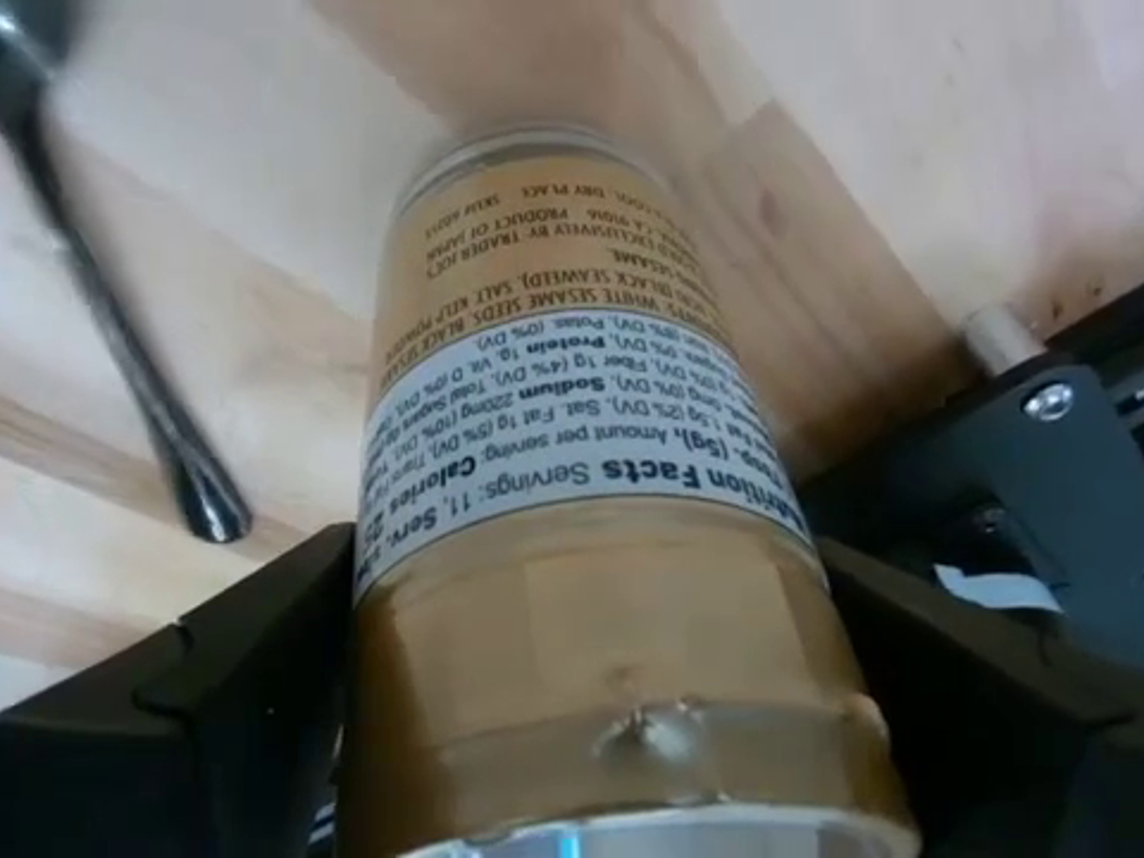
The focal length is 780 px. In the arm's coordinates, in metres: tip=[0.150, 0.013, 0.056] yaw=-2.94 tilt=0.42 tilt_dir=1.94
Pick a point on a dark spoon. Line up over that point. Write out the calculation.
Dark spoon: at (106, 311)
Where the gripper would land: (537, 281)
Error right in the picture ≈ -0.088 m
Error up in the picture ≈ 0.000 m
Picture right, in the arm's axes = (cos(yaw), sin(yaw)) = (cos(-2.94), sin(-2.94)) = (-0.980, -0.200)
Picture up, in the arm's axes = (-sin(yaw), cos(yaw)) = (0.200, -0.980)
Move = error right × picture right + error up × picture up = -0.088 × (-0.980, -0.200) + 0.000 × (0.200, -0.980) = (0.086, 0.018) m
Goal = tip + move = (0.150, 0.013) + (0.086, 0.018) = (0.236, 0.031) m
Length of the move = √(0.086² + 0.018²) = 0.088 m
Already lined up (within 0.02 m)? 0.088 ≥ 0.02, so no
